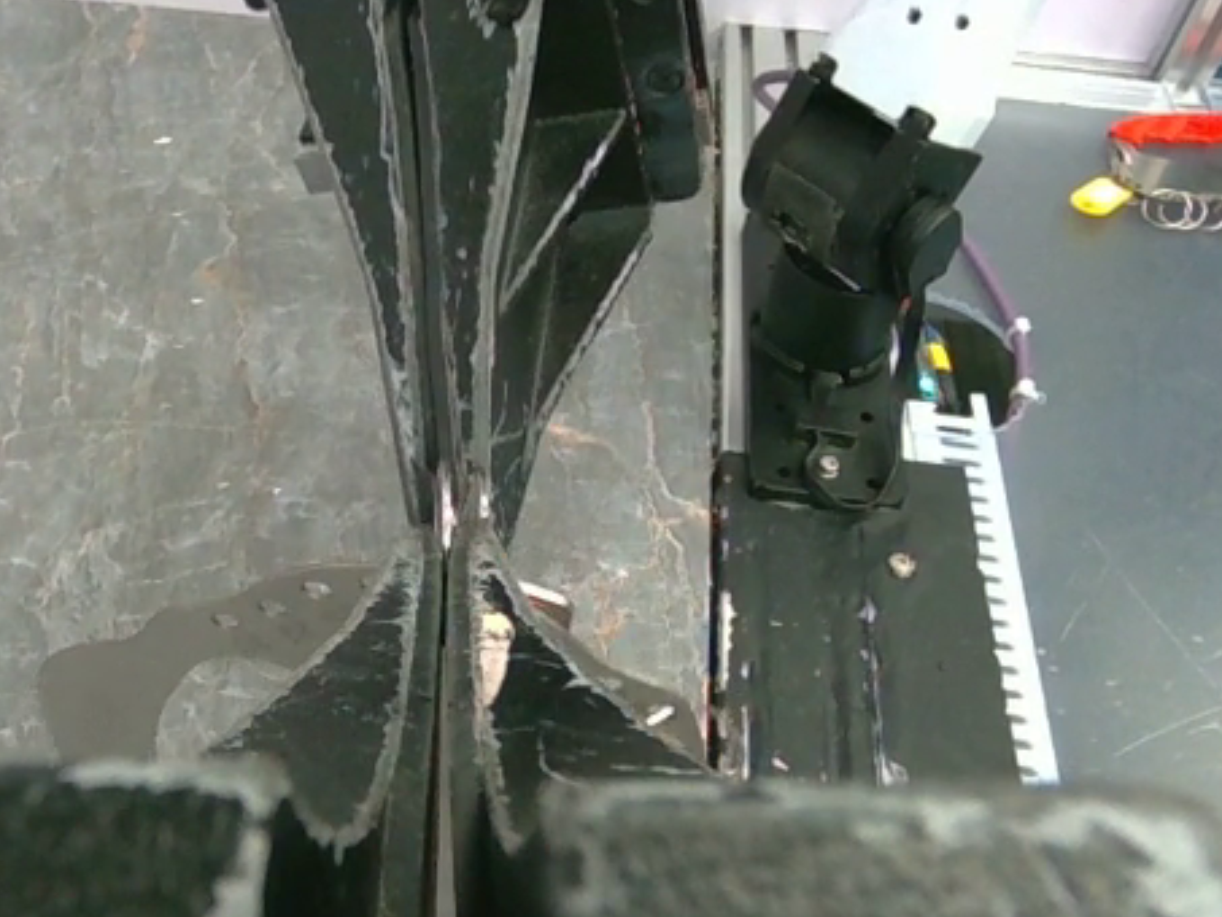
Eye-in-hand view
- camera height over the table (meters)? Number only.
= 0.416
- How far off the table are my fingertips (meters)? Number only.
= 0.292
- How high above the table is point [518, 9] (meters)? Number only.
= 0.335
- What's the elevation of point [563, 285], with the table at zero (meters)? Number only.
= 0.284
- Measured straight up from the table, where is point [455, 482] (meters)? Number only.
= 0.293
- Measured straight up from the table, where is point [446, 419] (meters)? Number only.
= 0.297
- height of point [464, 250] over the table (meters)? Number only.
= 0.312
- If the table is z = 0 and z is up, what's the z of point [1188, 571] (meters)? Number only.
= 0.000
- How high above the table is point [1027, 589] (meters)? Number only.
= 0.000
